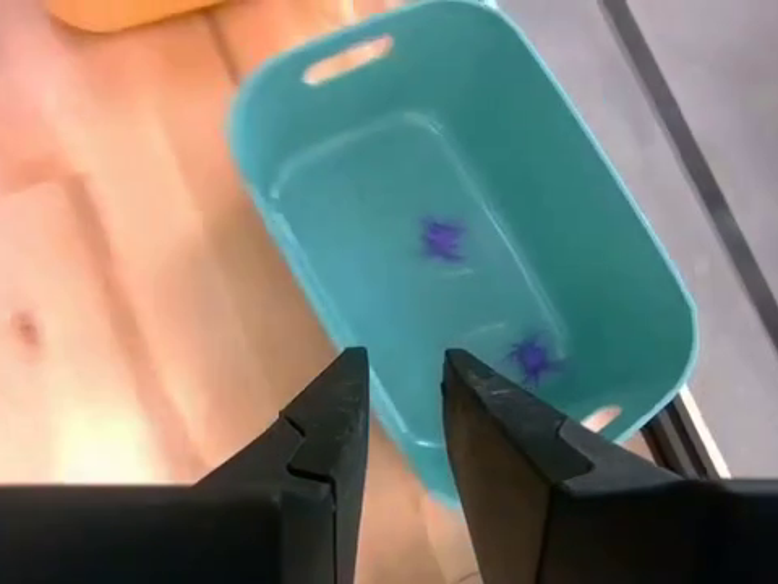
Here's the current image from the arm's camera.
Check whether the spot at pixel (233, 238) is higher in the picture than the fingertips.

yes

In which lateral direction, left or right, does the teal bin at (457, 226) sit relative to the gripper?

right

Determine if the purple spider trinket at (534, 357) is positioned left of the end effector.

no

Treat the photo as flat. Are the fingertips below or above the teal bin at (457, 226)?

below

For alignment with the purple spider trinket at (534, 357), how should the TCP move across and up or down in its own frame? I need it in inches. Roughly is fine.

3 to the right / 3 down

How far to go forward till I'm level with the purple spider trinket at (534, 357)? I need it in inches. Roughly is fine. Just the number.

6

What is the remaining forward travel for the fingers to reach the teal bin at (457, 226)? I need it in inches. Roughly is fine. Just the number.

8

